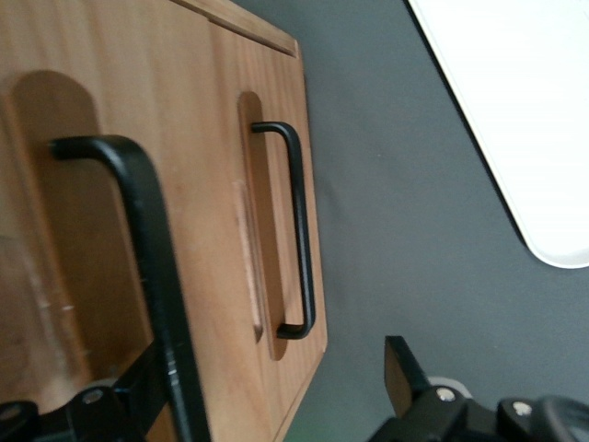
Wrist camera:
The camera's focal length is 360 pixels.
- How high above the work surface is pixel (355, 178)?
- 0 cm.
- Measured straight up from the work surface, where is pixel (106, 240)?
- 27 cm.
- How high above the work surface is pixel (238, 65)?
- 14 cm.
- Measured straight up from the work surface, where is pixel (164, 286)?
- 28 cm.
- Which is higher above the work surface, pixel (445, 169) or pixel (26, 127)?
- Pixel (26, 127).
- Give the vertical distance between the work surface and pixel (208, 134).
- 19 cm.
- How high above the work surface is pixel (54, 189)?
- 28 cm.
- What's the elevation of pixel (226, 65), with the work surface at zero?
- 15 cm.
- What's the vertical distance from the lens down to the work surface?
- 36 cm.
